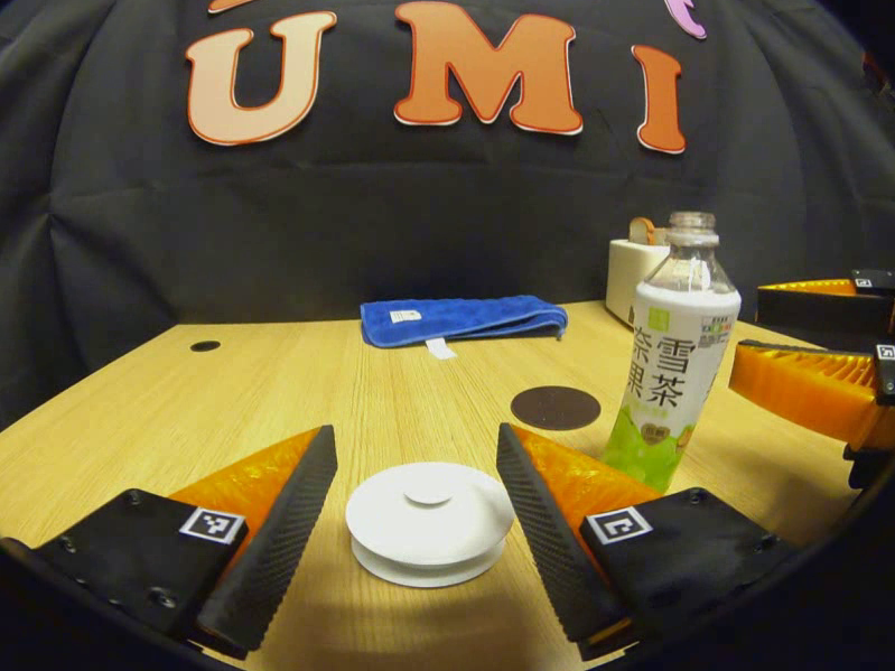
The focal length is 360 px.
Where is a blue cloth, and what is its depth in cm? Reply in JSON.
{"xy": [519, 314], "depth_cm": 59.7}
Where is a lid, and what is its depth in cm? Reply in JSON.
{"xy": [429, 510], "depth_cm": 13.6}
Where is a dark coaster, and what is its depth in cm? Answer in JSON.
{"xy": [549, 407], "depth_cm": 34.6}
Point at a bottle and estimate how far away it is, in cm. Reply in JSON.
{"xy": [688, 297], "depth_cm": 12.6}
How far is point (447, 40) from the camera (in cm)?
51.8
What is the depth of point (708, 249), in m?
0.137
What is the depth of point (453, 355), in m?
0.530
